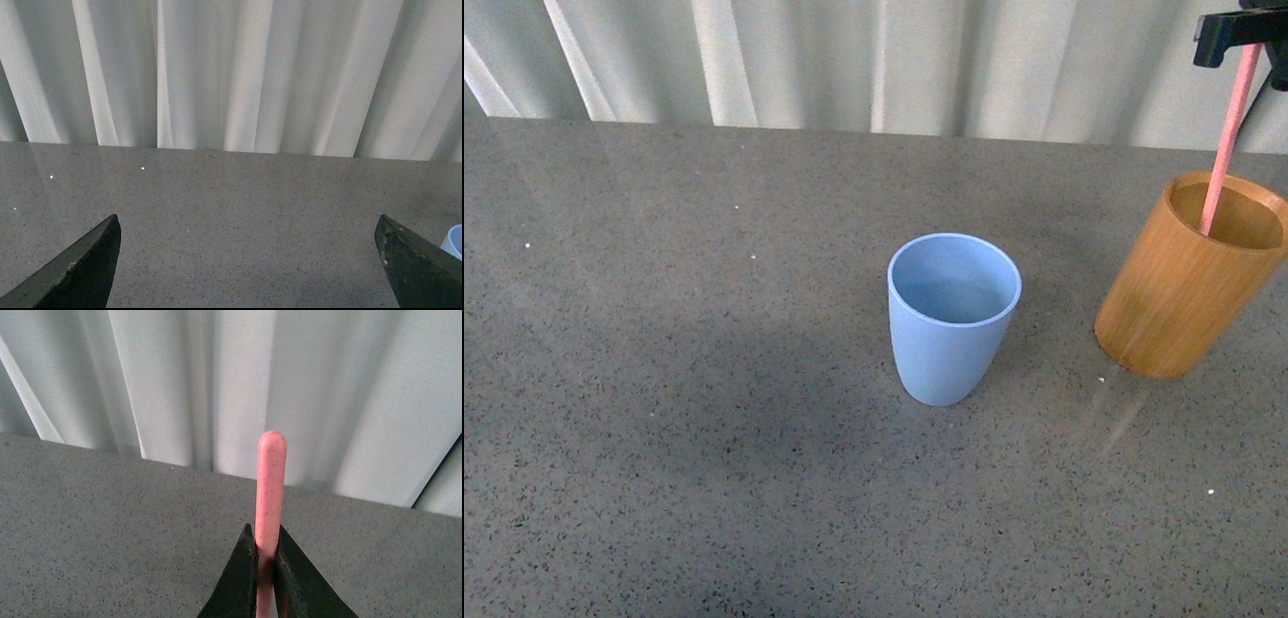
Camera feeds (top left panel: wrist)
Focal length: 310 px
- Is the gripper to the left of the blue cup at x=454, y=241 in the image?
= yes
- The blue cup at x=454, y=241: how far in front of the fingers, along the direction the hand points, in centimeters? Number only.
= 17.9
